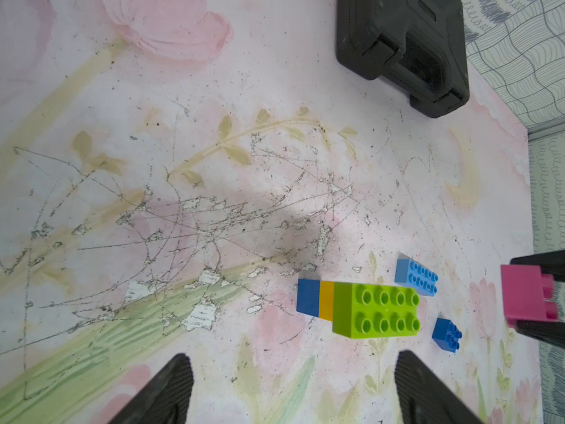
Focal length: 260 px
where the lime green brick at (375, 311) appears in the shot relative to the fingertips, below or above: above
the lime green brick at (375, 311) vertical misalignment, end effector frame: down by 4 cm
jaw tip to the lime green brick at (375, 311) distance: 9 cm
